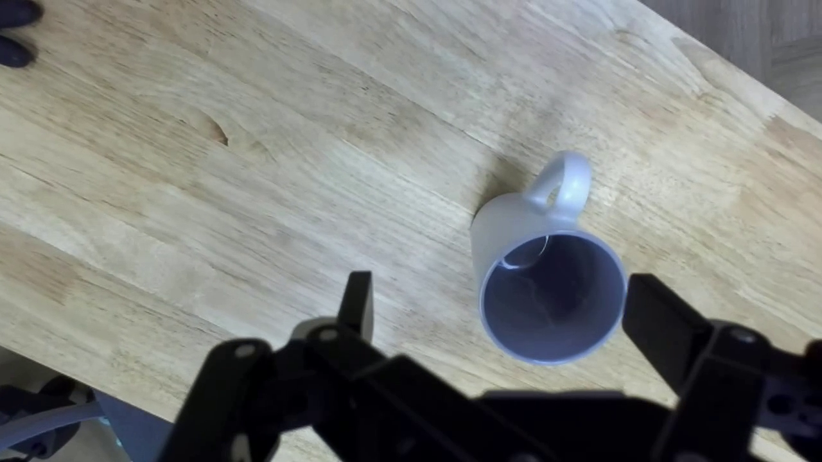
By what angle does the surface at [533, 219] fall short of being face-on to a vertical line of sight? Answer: 86 degrees.
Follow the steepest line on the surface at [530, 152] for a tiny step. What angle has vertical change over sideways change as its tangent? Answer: 0 degrees.
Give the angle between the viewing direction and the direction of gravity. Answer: 18 degrees.
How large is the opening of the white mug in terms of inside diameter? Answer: 0.08 m.
